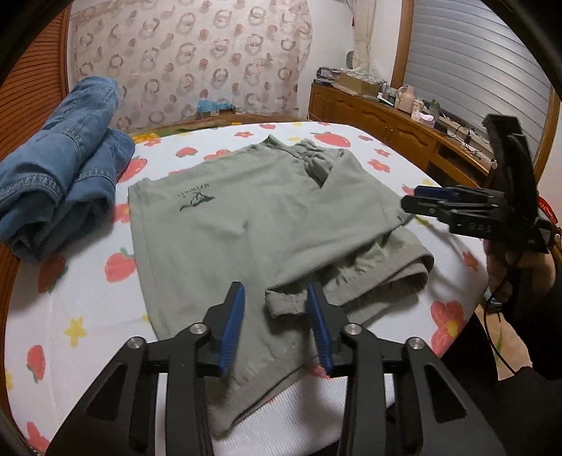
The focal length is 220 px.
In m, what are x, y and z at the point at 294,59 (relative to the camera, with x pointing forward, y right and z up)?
(1.551, 0.181, 1.696)

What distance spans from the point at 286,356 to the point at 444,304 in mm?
154

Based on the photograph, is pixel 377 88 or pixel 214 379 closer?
pixel 214 379

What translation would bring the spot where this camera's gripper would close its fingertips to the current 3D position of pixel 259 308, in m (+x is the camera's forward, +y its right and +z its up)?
(0.005, -0.010, -0.011)

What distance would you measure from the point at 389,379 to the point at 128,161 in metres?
0.39

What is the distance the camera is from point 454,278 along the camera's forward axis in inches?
6.76

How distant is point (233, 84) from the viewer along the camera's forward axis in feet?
5.20

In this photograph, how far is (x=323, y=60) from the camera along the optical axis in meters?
1.64

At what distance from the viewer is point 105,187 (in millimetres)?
156

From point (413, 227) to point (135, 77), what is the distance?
2.11 metres

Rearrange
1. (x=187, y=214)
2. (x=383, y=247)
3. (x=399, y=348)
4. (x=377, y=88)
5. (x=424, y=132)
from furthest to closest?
(x=377, y=88), (x=424, y=132), (x=187, y=214), (x=383, y=247), (x=399, y=348)

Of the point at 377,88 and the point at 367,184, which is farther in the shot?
the point at 377,88

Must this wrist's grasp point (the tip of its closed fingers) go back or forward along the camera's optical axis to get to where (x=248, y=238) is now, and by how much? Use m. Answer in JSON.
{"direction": "forward", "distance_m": 0.046}

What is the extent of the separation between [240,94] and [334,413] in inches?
85.12

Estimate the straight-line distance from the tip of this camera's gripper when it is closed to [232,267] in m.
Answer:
0.04

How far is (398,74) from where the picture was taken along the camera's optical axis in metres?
1.29

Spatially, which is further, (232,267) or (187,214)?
(187,214)

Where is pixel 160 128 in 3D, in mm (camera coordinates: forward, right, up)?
(1086, -711, 679)

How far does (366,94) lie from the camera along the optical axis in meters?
1.40

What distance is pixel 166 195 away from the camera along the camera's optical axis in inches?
8.06

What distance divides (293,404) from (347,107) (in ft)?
6.43

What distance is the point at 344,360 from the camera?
0.210 feet

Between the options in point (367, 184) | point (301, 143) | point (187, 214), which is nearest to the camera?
point (187, 214)

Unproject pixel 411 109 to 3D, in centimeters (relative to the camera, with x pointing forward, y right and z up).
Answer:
(121.5, 105.2, 99.0)

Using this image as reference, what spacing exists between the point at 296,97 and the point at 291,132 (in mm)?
1921

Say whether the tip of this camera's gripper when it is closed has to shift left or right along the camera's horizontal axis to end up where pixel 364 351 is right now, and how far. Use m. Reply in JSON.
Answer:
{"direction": "right", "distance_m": 0.031}

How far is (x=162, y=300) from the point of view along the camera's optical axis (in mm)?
130
